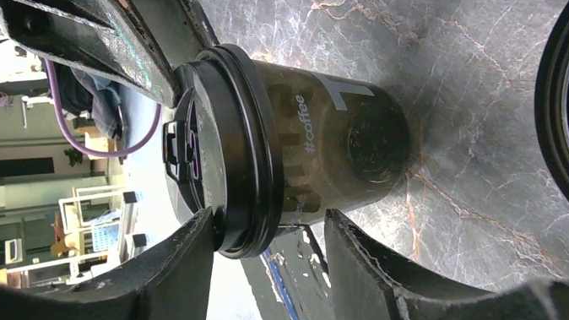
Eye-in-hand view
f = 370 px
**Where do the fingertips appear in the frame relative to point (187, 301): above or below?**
Above

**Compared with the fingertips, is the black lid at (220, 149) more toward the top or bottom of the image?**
Top

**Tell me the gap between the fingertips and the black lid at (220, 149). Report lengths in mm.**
Roughly 41 mm

